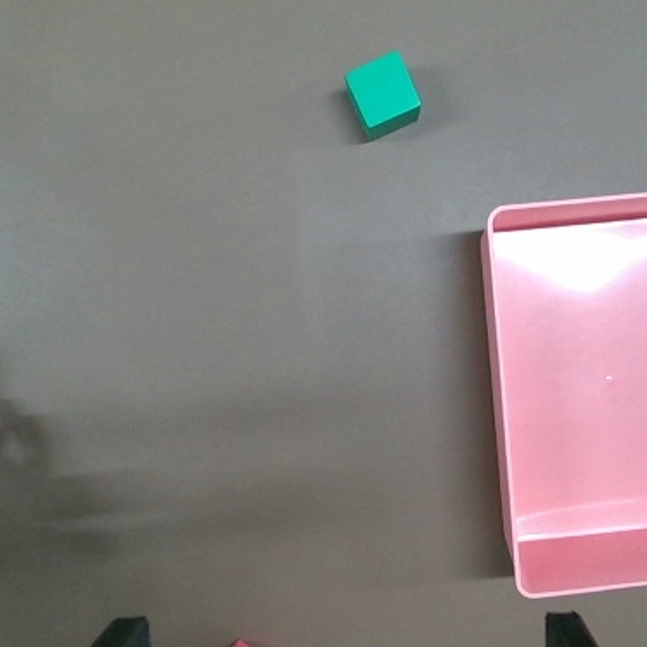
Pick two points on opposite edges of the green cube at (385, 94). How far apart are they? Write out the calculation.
Actual size ≈ 5.1 cm
Edges: (356, 107), (413, 82)
Size in pixels = √((413 − 356)² + (107 − 82)²) = 62 px
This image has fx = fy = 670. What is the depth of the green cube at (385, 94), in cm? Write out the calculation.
Depth = focal length × actual size / size in pixels = 670 × 5.1 / 62 = 55.1 cm
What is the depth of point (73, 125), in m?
0.59
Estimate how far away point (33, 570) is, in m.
0.65
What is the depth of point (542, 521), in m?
0.66
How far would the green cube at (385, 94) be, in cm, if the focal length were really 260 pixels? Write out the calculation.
Depth = focal length × actual size / size in pixels = 260 × 5.1 / 62 = 21.4 cm
